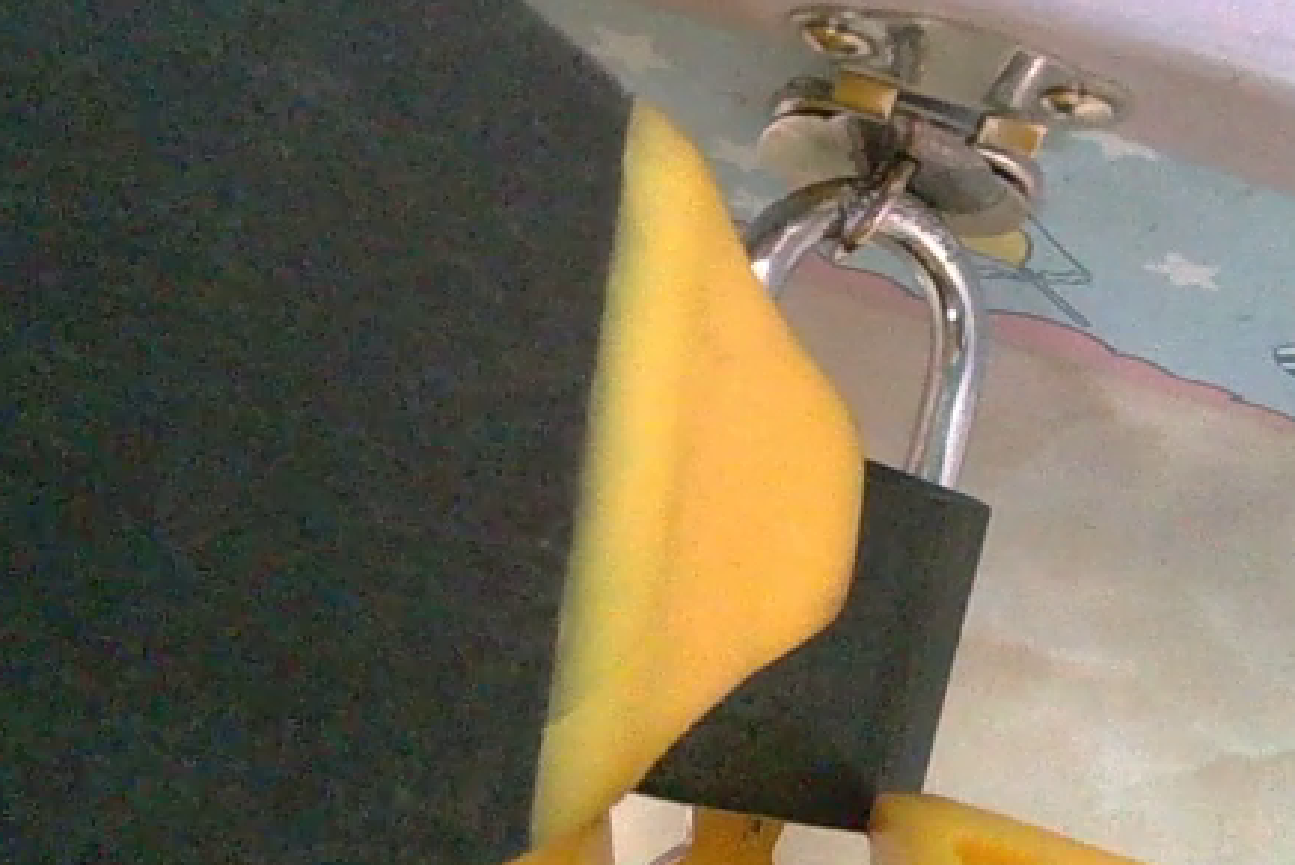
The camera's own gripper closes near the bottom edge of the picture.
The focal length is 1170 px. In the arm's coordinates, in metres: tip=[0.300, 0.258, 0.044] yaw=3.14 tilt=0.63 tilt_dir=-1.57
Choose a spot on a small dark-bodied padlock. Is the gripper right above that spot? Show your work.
Small dark-bodied padlock: at (830, 732)
Going straight down, the gripper lands at: (748, 852)
Error right in the image: about 0.006 m
Error up in the image: about 0.010 m
Image right, in the arm's axes = (cos(yaw), sin(yaw)) = (cos(3.14), sin(3.14)) = (-1.000, 0.002)
Image up, in the arm's axes = (-sin(yaw), cos(yaw)) = (-0.002, -1.000)
Move = error right * image right + error up * image up = 0.006 * (-1.000, 0.002) + 0.010 * (-0.002, -1.000) = (-0.006, -0.010) m
New position = tip + move = (0.300, 0.258) + (-0.006, -0.010) = (0.294, 0.248) m
Distance to move = sqrt((-0.006)^2 + (-0.010)^2) = 0.012 m
Lined up (within 0.02 m)? 0.012 < 0.02, so yes
